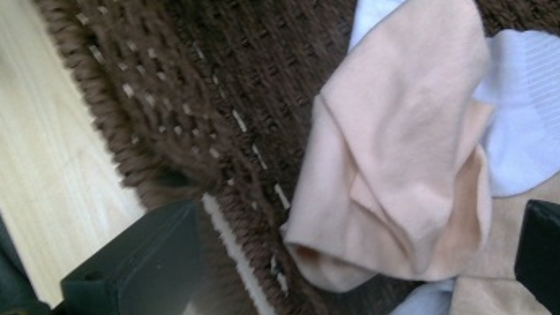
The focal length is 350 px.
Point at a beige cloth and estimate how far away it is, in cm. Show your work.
Pixel: (392, 208)
Edge pixels: (309, 142), (477, 144)
Apparent size = √((477 − 309)² + (144 − 142)²) = 168 px
Real size ≈ 8.2 cm
Distance = focal length × real size / apparent size = 350 × 8.2 / 168 = 17.1 cm
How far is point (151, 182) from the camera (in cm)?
10.4
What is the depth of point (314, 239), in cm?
15.0
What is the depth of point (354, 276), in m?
0.169
